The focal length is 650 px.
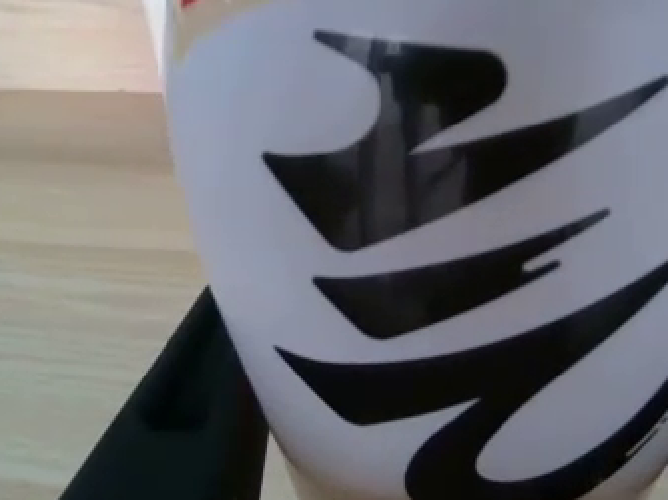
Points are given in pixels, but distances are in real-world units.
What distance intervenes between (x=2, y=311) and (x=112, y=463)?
27.9 cm

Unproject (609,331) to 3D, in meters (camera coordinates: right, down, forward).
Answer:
(0.028, 0.008, 0.063)

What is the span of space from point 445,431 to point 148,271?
285 millimetres

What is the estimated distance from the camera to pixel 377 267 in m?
0.06

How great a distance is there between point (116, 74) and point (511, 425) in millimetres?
557

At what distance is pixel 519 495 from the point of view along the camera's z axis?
75mm

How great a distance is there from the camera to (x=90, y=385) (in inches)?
10.69

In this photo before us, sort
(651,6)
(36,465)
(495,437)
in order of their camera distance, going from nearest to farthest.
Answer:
(651,6) → (495,437) → (36,465)

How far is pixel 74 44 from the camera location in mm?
564

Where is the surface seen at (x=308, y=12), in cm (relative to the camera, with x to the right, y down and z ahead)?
(-0.2, -2.0, 5.5)

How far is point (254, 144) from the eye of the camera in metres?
0.06

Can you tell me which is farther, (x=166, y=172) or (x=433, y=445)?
(x=166, y=172)

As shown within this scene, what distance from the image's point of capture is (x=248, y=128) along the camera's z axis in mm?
63

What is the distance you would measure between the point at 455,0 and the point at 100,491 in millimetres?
61

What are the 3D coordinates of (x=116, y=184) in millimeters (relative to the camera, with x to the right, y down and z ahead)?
(-133, -40, 422)

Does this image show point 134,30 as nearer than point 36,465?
No

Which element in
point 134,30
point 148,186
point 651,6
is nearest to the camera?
point 651,6

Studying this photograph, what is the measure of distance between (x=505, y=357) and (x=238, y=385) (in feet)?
0.13

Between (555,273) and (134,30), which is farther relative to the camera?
(134,30)

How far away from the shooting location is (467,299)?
62 millimetres

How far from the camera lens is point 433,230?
0.195 feet

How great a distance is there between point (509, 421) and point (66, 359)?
0.839 feet

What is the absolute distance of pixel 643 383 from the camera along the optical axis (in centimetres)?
6.9
